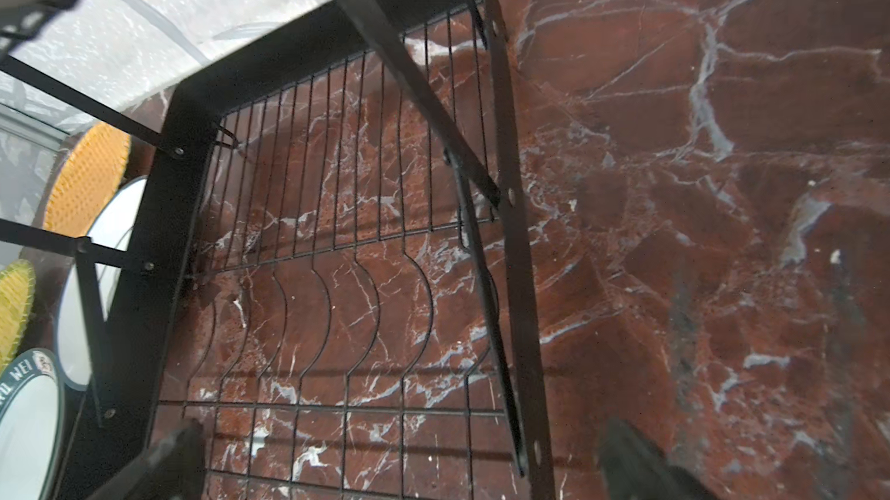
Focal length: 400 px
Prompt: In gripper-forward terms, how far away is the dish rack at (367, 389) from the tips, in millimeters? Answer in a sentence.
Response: Counting only the direction the gripper points, the dish rack at (367, 389) is ahead of the jaw tips by 111 mm.

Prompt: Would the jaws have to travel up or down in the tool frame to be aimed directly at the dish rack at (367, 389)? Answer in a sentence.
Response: To aim directly at the dish rack at (367, 389), the end effector must shift, in its own frame, down.

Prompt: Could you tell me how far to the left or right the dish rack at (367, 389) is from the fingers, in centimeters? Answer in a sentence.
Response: The left/right gap between the gripper fingers and the dish rack at (367, 389) measures 2.1 cm to the left.

